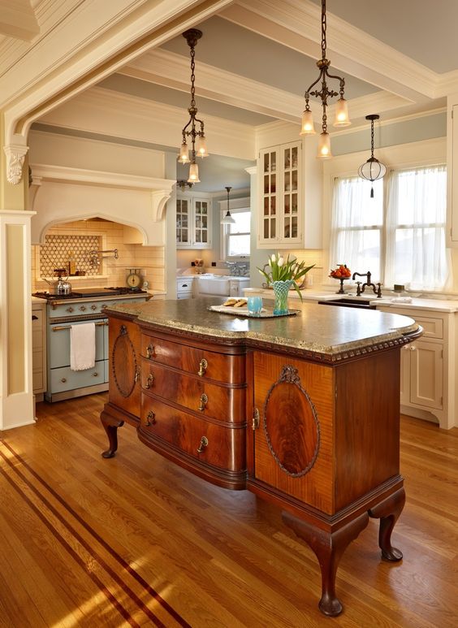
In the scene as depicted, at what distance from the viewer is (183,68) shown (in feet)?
12.8

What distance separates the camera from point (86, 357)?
4938mm

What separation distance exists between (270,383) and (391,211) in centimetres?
355

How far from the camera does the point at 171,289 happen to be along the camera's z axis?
19.1 ft

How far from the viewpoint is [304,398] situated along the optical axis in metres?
2.04

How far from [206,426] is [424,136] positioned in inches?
148

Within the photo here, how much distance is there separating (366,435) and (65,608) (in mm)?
1434

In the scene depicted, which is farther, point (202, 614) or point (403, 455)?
point (403, 455)

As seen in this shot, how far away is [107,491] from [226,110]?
390 cm

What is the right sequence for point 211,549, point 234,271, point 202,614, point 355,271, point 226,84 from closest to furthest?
point 202,614 < point 211,549 < point 226,84 < point 355,271 < point 234,271

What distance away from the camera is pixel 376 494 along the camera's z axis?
2.22m

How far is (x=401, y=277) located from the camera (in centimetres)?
510

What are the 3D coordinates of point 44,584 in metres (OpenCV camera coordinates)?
(-0.81, 1.19, 2.19)

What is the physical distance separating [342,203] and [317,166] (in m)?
0.52

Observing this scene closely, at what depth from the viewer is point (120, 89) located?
181 inches

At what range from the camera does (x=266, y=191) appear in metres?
6.01

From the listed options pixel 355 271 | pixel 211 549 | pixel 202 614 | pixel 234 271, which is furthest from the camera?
pixel 234 271

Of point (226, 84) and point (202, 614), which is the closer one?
point (202, 614)

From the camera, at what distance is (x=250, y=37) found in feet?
11.4

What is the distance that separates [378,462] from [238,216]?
7.77 metres

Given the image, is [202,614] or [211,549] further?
[211,549]

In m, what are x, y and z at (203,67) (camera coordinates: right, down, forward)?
(-0.20, -1.96, 3.98)

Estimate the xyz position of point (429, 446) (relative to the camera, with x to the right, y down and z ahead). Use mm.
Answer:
(1498, 991, 3746)
